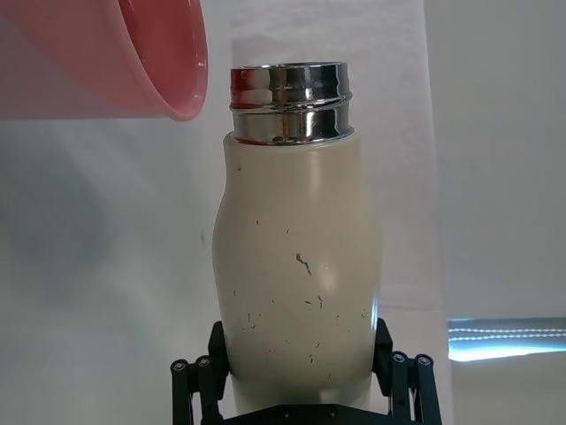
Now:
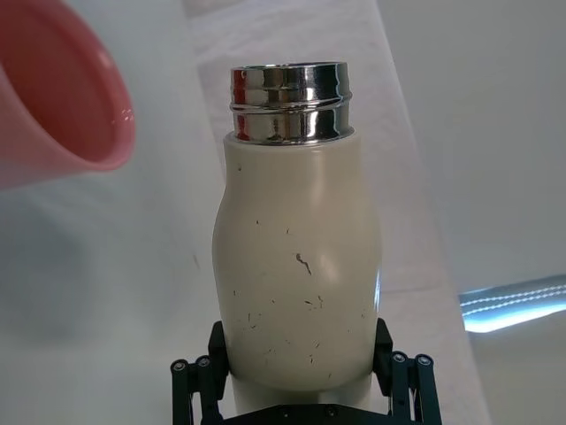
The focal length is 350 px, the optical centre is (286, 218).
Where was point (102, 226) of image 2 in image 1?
[124, 184]
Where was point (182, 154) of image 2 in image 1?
[206, 126]
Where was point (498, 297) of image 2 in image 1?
[480, 329]
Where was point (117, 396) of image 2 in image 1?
[113, 373]
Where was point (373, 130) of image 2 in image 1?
[397, 141]
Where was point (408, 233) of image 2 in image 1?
[412, 250]
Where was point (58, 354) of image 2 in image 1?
[63, 318]
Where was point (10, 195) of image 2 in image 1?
[41, 128]
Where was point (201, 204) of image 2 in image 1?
[215, 183]
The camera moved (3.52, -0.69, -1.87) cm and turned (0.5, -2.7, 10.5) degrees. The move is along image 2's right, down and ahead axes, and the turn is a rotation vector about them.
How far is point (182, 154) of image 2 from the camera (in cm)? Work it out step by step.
Same point in image 1: (206, 126)
Lens distortion: small
Without the rotation = (206, 126) rotated by (-0.5, 2.7, -10.5) degrees = (208, 145)
Shift in x = 208 − 182 = 26 px
Pixels from centre = 208 − 286 = -78 px
Depth = (focal length × move right − pixels from centre × move ahead) / shift = (350 × 3.52 − (-78) × (-1.87)) / 26 = (1232 − 145.86) / 26 = 1086.14 / 26 = 41.8 cm
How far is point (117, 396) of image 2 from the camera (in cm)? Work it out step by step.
Same point in image 1: (113, 373)
Lens distortion: small
Without the rotation = (113, 373) rotated by (-0.5, 2.7, -10.5) degrees = (163, 401)
Shift in x = 163 − 117 = 46 px
Pixels from centre = 163 − 286 = -123 px
Depth = (focal length × move right − pixels from centre × move ahead) / shift = (350 × 3.52 − (-123) × (-1.87)) / 46 = (1232 − 230.01) / 46 = 1001.99 / 46 = 21.8 cm
